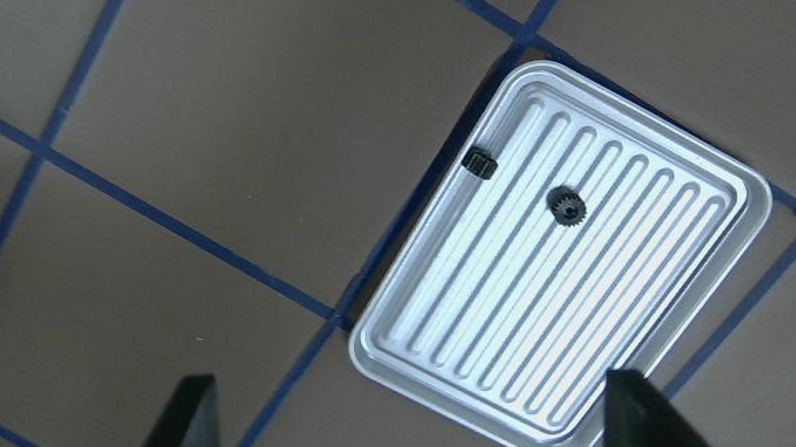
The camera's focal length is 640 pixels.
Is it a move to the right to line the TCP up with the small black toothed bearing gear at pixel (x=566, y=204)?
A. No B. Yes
B
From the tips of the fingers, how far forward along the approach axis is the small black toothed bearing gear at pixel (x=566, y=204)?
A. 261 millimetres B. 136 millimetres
A
